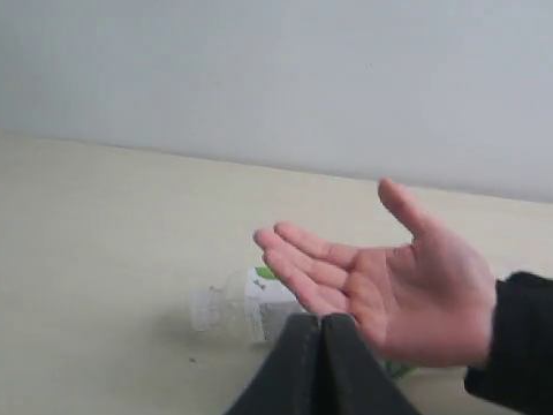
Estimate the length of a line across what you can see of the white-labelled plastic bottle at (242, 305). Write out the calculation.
Actual span ~ 6.9 cm
Edge pixels: (228, 278), (260, 341)
Apparent span = sqrt((260 - 228)**2 + (341 - 278)**2) = 71 px
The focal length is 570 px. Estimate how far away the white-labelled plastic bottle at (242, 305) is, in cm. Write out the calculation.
Depth = focal length * actual span / apparent span = 570 * 6.9 / 71 = 55.4 cm
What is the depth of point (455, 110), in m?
0.738
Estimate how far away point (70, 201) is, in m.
0.833
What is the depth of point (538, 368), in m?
0.323
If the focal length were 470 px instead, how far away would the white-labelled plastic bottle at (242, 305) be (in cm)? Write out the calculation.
Depth = focal length * actual span / apparent span = 470 * 6.9 / 71 = 45.7 cm
